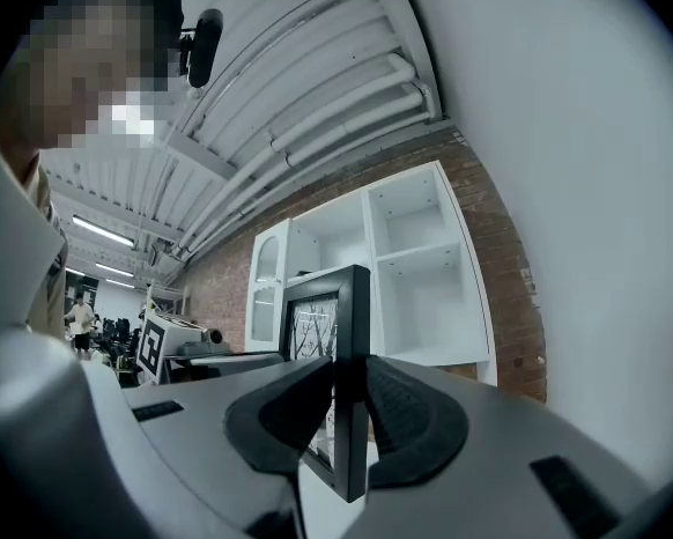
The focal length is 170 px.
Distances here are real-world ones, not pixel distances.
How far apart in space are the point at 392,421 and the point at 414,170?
0.71m

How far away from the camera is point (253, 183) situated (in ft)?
4.54

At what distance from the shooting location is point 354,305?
10.9 cm

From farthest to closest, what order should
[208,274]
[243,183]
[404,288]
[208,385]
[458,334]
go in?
[208,274] → [243,183] → [404,288] → [458,334] → [208,385]

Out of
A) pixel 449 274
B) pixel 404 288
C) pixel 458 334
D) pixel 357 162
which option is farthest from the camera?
pixel 357 162

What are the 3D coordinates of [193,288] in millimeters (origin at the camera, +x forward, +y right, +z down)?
(2602, -2506, 326)

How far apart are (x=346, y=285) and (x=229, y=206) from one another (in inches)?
78.32

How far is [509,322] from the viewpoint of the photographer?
0.49 metres

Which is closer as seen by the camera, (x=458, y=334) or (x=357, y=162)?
(x=458, y=334)

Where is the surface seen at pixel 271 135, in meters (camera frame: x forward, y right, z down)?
(1.019, -0.473, -0.934)

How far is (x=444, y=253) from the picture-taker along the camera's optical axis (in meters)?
0.49

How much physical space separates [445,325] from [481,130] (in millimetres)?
958

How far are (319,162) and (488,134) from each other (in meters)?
1.09

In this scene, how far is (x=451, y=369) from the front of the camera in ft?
1.92

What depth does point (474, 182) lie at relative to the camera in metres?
0.70

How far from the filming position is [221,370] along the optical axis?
0.430 feet

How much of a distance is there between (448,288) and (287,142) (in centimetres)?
127.9

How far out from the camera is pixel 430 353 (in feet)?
1.41

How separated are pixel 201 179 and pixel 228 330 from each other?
1727mm

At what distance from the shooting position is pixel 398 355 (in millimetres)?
457

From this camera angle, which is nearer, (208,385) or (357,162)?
(208,385)

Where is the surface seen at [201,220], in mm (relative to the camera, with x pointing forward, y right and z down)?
(1751, -1589, -574)
